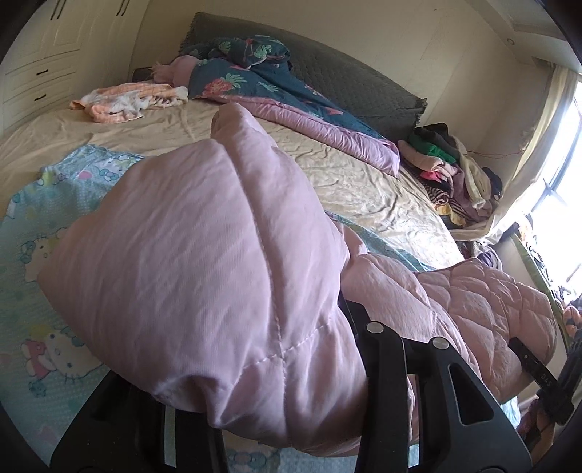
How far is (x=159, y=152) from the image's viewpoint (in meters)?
0.445

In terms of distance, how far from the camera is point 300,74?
141.2 cm

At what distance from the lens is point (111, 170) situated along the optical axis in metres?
0.338

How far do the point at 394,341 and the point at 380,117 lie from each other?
193.1 centimetres

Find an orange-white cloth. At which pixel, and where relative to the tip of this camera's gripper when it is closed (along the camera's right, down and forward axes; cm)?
(127, 100), offset (-59.7, -51.5, 41.6)

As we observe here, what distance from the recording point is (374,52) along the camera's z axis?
1.391 metres

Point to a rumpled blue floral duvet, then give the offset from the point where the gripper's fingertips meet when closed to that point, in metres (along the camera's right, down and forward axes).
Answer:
[262, 83], offset (-0.143, -0.774, 0.808)

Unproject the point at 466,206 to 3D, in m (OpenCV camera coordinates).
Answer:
(1.368, -0.196, 1.345)

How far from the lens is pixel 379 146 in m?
1.074

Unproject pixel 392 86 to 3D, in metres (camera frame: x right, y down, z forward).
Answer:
(0.872, -1.247, 1.485)

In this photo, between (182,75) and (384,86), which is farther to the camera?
(384,86)

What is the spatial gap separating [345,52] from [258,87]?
3.829 feet

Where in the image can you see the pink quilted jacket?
(203, 261)

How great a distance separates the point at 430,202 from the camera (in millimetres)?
1054

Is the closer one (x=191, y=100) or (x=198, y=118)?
(x=198, y=118)

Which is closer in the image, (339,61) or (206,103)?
(206,103)

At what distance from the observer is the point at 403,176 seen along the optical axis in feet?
3.929

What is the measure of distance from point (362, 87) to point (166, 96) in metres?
1.464

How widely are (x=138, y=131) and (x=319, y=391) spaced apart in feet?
2.370

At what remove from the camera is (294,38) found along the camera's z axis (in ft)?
4.232
